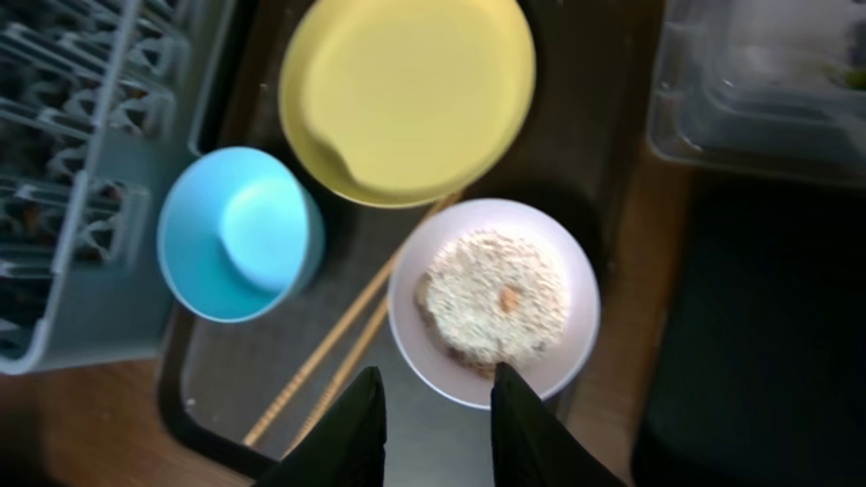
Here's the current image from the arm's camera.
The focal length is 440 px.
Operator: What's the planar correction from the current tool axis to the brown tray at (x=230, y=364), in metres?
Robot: left: 0.158, down: 0.160
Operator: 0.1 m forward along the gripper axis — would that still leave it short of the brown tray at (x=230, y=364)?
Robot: yes
